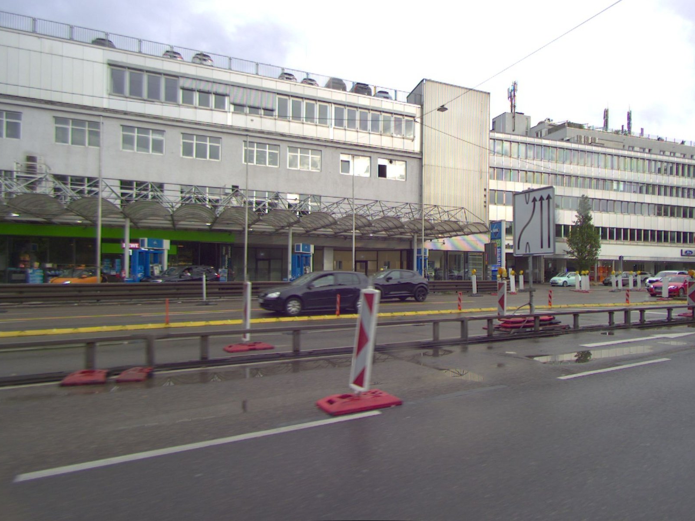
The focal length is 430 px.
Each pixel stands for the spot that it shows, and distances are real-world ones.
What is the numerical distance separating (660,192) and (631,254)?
15109mm

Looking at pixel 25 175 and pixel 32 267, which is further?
pixel 32 267

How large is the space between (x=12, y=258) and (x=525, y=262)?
5295cm

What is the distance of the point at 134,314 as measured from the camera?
13528 millimetres

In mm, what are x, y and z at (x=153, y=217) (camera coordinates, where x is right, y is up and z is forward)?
(-14494, 3074, 32788)

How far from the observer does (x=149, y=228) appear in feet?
106

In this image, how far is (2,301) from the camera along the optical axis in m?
18.2

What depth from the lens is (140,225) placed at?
32.1 m

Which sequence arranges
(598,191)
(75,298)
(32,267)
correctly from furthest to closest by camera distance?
(598,191) → (32,267) → (75,298)

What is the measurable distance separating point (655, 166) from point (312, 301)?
230 feet

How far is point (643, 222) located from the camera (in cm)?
5696

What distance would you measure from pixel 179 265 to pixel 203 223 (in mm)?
5236

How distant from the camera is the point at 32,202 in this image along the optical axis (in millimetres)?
24307

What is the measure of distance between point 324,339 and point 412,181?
33.3 meters

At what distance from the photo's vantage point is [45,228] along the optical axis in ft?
98.7

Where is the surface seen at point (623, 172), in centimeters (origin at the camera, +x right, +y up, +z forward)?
(4049, 1246, 6098)

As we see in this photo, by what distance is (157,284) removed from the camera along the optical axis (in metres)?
20.8

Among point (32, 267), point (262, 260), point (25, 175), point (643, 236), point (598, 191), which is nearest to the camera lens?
point (25, 175)

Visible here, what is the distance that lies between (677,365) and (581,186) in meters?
54.6

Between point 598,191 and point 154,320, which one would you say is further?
point 598,191

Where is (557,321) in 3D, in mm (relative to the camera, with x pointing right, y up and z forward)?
(5550, -1535, 11036)

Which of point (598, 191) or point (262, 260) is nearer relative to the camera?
point (262, 260)

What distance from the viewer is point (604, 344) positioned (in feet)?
27.1
